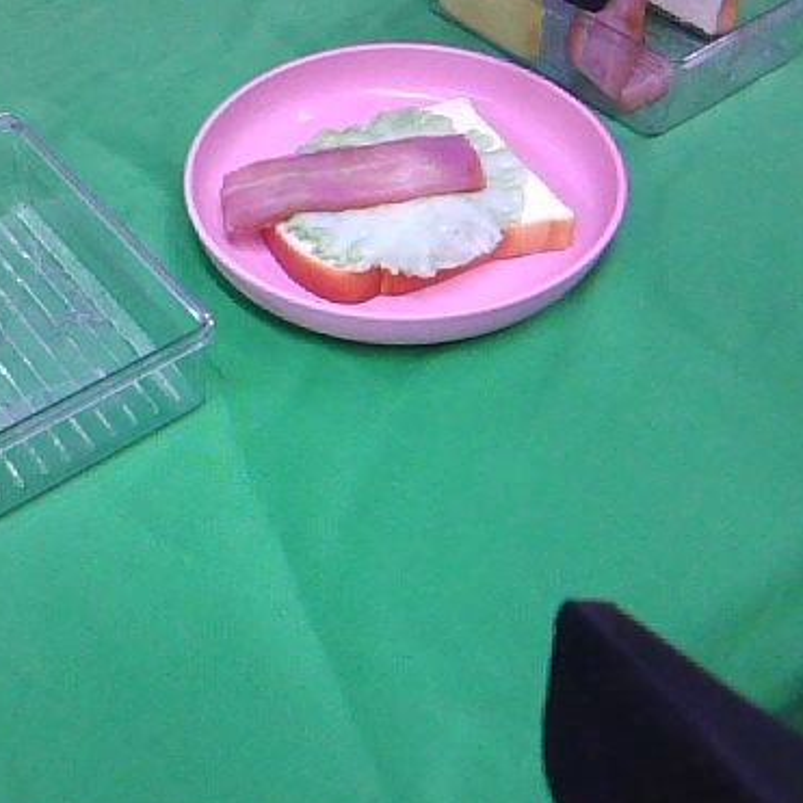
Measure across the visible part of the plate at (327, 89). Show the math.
Actual size ≈ 20.8 cm
Opposite edges: (185, 193), (626, 193)
Size in pixels = 626 - 185 = 441 px
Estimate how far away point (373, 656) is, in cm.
38.6
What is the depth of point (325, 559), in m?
0.413
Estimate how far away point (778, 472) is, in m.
0.430
